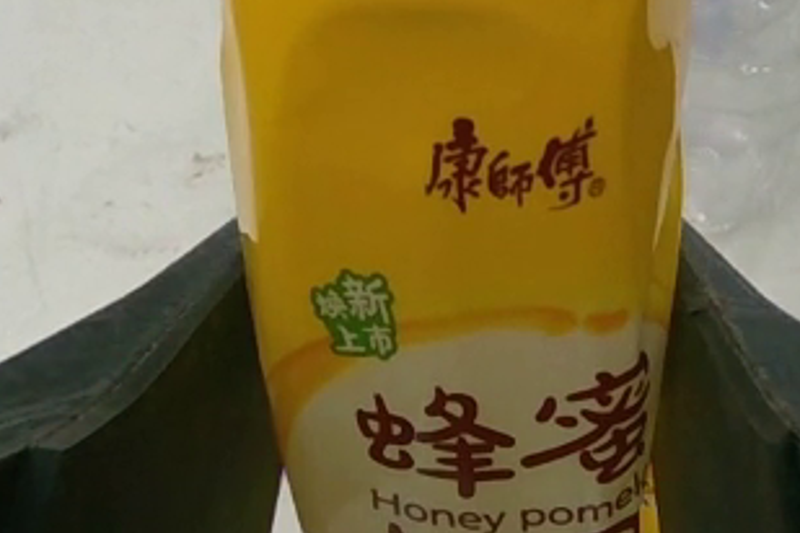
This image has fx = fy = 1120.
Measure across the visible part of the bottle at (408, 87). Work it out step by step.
True span ~ 3.8 cm
Edges: (226, 87), (677, 87)
Span in pixels = 677 - 226 = 451 px
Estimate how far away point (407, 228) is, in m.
0.092
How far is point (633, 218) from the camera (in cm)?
9.6
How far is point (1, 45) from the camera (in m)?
0.539
